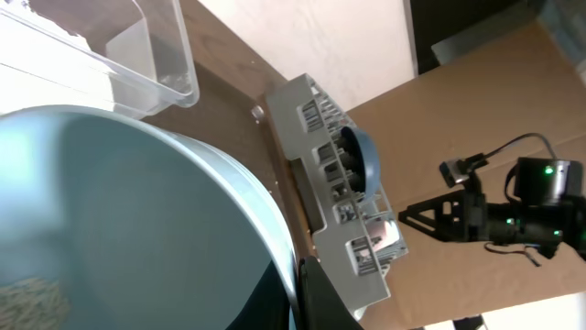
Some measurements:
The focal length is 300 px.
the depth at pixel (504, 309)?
916 millimetres
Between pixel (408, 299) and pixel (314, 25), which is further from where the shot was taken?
Pixel (408, 299)
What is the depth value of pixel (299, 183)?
598 millimetres
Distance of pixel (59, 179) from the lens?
114 millimetres
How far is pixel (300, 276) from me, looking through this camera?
80 millimetres
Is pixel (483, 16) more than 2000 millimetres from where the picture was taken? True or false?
False
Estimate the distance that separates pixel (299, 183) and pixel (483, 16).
809 millimetres
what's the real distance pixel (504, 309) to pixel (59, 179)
1181 millimetres
